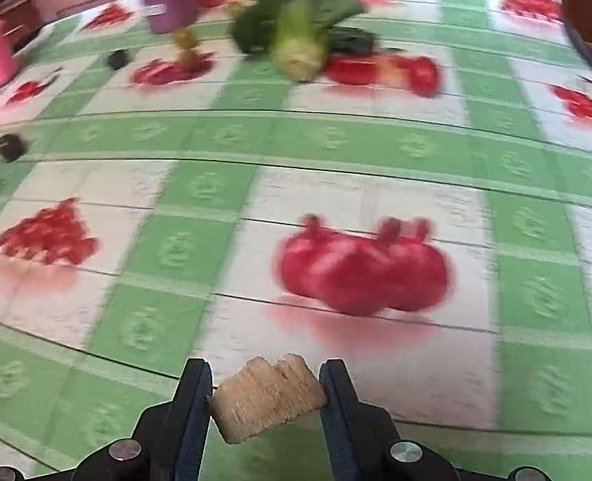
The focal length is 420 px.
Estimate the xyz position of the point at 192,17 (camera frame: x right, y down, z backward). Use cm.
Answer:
(-11.8, -26.9, -44.2)

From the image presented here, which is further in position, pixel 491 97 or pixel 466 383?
pixel 491 97

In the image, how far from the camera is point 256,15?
31.9 cm

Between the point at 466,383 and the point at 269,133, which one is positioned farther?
the point at 269,133

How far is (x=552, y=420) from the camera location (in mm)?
144

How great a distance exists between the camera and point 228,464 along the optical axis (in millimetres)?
147

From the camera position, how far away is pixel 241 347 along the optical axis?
0.181 meters

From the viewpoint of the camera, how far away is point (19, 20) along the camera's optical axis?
110.7cm

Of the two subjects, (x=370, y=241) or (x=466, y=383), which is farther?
(x=370, y=241)

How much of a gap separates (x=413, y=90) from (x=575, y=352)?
223 millimetres

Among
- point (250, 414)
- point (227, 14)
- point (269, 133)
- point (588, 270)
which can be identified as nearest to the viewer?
point (250, 414)

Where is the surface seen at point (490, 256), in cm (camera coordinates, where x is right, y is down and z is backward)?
(10.0, 0.7, -20.1)

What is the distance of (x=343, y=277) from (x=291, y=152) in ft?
0.330

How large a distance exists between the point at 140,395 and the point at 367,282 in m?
0.117

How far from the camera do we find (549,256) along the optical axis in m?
0.197

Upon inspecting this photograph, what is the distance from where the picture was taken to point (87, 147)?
29.6cm

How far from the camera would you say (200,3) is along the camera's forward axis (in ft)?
1.557

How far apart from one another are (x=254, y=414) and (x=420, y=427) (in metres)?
0.085

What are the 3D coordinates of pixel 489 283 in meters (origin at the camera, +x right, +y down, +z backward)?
(0.095, 0.020, -0.191)

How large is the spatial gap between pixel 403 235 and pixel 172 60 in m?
0.301

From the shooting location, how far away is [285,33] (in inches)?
12.23

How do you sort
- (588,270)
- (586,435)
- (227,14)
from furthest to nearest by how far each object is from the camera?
(227,14) > (588,270) > (586,435)

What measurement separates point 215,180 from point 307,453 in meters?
0.167
